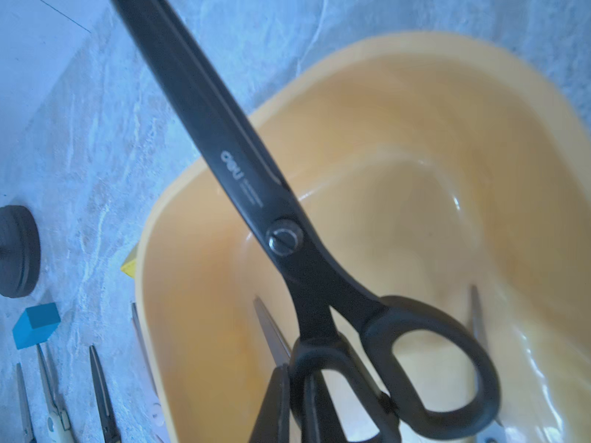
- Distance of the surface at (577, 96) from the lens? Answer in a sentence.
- From the lens, the surface at (577, 96) is about 4.1 in away.
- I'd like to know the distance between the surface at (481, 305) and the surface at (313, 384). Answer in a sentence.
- Measured point to point, the surface at (481, 305) and the surface at (313, 384) are 3.5 in apart.
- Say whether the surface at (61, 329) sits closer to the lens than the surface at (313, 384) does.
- No
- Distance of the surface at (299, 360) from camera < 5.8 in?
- Yes
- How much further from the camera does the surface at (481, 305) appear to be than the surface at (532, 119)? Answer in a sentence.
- Behind the surface at (532, 119), at a greater camera distance, sits the surface at (481, 305), by 1.8 in.
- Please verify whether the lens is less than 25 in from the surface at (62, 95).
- Yes
